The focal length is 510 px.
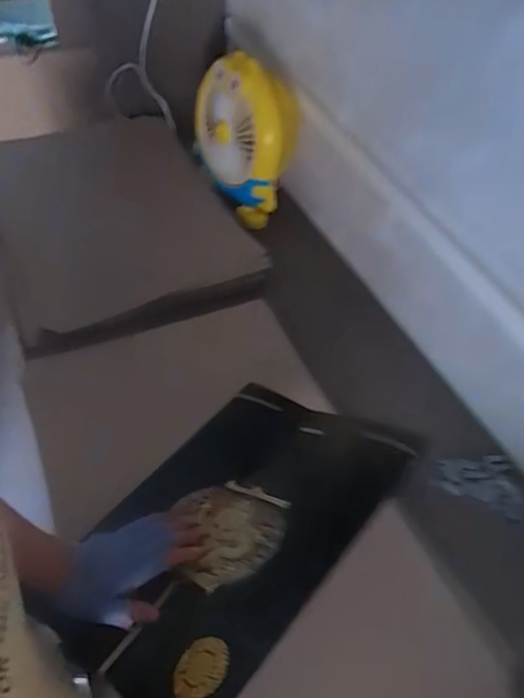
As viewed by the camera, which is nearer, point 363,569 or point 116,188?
point 363,569

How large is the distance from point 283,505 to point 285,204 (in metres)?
0.747

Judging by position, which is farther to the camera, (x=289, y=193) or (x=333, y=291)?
(x=289, y=193)

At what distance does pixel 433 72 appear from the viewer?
2.488ft

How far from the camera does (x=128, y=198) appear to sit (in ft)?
4.496

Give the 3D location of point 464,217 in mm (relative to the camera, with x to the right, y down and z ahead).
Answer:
(274, -177, 721)

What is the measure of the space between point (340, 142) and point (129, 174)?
0.617m

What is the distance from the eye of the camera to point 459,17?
2.181 ft

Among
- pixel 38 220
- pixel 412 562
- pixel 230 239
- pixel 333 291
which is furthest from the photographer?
pixel 38 220

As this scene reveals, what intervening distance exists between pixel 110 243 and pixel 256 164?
66.8cm

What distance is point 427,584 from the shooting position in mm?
591

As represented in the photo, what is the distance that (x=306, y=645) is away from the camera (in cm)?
59.3

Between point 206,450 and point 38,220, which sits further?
point 38,220

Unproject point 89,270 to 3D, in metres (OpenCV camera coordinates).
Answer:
(-0.522, -0.232, 1.525)

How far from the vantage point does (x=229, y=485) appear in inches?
23.71

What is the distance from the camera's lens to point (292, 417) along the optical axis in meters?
0.668

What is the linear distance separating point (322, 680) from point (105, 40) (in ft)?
5.404

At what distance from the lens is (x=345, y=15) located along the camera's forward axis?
0.974 m

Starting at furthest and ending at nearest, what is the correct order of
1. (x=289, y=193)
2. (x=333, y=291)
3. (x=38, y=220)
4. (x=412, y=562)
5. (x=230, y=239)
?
(x=38, y=220)
(x=230, y=239)
(x=289, y=193)
(x=333, y=291)
(x=412, y=562)

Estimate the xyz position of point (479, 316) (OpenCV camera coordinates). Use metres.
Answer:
(0.308, -0.044, 0.746)

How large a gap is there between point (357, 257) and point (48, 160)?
3.133 ft

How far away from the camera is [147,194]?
1.341 metres

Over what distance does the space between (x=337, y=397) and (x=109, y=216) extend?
91.5 centimetres
